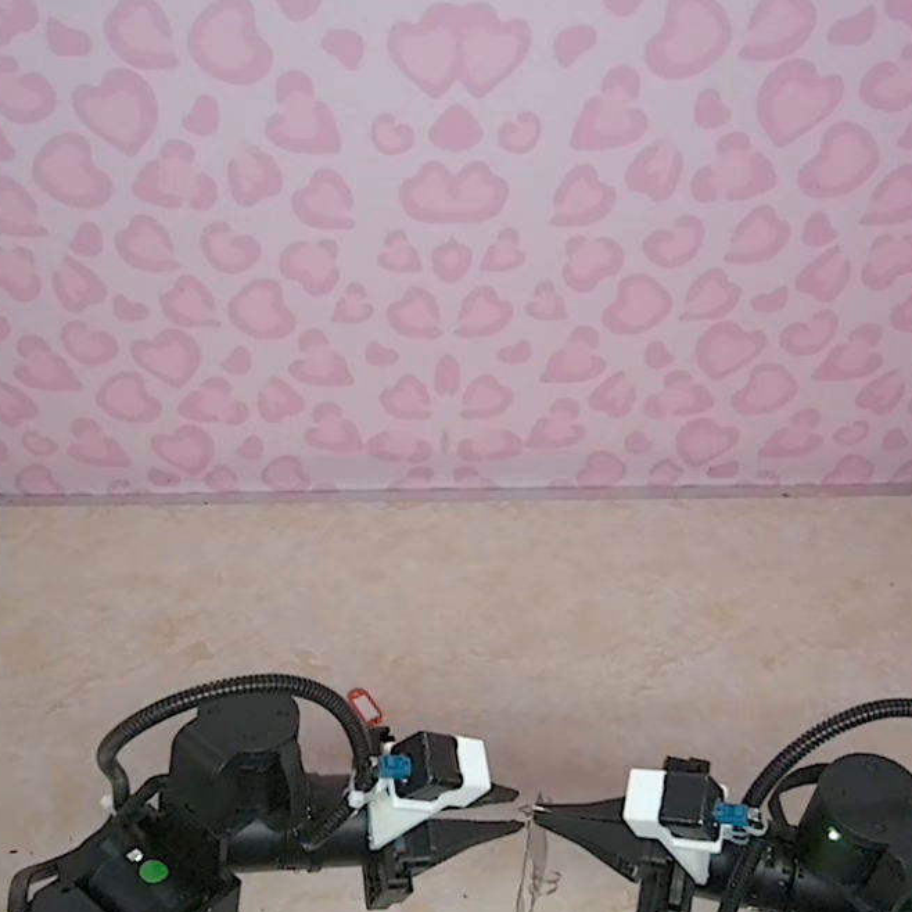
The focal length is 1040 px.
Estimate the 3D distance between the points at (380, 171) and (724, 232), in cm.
34.1
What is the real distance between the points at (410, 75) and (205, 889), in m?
0.70
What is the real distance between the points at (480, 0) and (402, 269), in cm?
25.3
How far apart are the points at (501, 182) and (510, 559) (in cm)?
40.4
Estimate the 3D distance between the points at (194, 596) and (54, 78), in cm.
51.8
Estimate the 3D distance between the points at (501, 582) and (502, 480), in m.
0.16
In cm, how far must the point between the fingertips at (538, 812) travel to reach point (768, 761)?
16.9
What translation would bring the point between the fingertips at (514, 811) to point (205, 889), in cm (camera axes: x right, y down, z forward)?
-18.1, 1.9, -10.9
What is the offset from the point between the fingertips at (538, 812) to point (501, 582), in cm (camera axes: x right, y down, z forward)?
2.4, -15.2, 47.2
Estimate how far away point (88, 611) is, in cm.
112.7
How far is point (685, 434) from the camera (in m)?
1.20
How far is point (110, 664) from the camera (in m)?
1.08
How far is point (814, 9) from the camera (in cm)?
85.7
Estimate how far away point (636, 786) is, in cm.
58.1
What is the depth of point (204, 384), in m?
1.14
